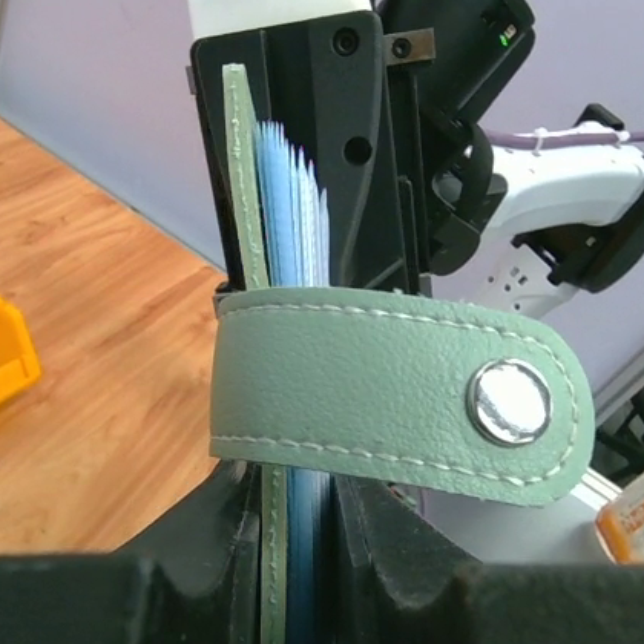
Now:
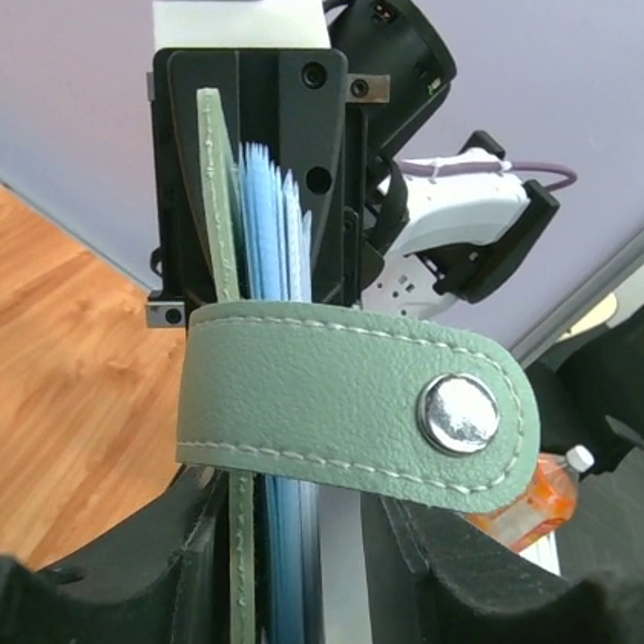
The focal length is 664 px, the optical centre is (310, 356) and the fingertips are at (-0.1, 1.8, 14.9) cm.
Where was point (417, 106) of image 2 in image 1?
[493, 60]
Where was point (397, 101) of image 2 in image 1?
[467, 59]
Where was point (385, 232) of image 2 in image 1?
[473, 205]
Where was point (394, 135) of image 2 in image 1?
[472, 95]
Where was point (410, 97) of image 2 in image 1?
[481, 52]
